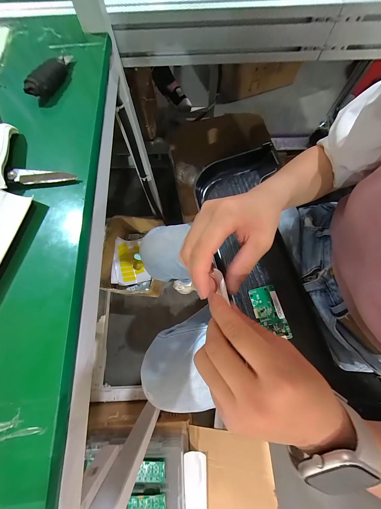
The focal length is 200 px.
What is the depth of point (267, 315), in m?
0.36
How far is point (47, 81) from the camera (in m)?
0.27
